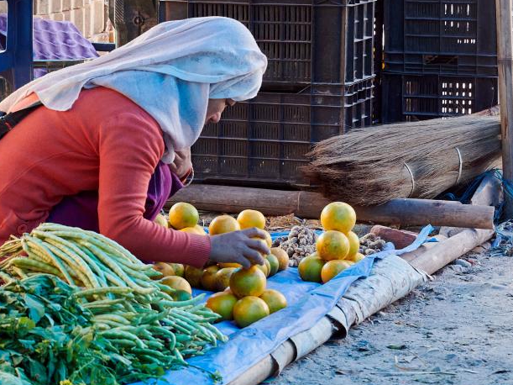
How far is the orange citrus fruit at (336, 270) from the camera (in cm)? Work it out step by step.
Edges: (321, 282), (351, 261)
True span ~ 13.7 cm
Span in the image = sqrt((351 - 321)**2 + (282 - 261)**2) = 37 px
Focal length ~ 2220 px
Distance = focal length * true span / span in the image = 2220 * 13.7 / 37 = 822.0 cm
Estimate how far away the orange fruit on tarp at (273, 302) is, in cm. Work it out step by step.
Edges: (267, 289), (280, 310)
True span ~ 8.6 cm
Span in the image = sqrt((280 - 267)**2 + (310 - 289)**2) = 25 px
Distance = focal length * true span / span in the image = 2220 * 8.6 / 25 = 763.7 cm
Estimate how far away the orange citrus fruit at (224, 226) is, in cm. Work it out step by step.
Edges: (208, 229), (238, 222)
True span ~ 11.7 cm
Span in the image = sqrt((238 - 208)**2 + (229 - 222)**2) = 31 px
Distance = focal length * true span / span in the image = 2220 * 11.7 / 31 = 837.9 cm
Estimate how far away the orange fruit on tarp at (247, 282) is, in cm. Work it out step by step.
Edges: (229, 282), (266, 282)
True span ~ 12.8 cm
Span in the image = 266 - 229 = 37 px
Distance = focal length * true span / span in the image = 2220 * 12.8 / 37 = 768.0 cm
